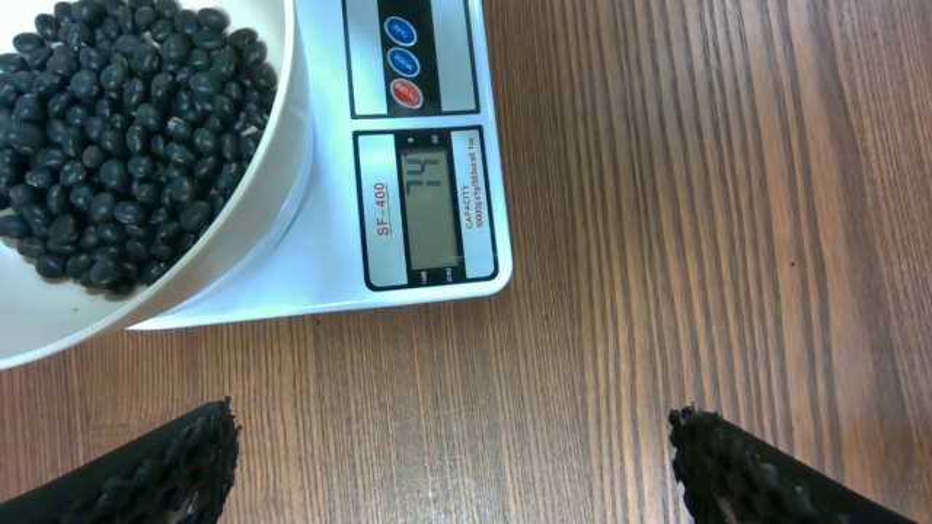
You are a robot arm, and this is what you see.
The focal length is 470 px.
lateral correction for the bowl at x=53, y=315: Left
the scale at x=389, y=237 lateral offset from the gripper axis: Left: 3.2 centimetres
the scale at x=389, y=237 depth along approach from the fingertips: 11.2 centimetres
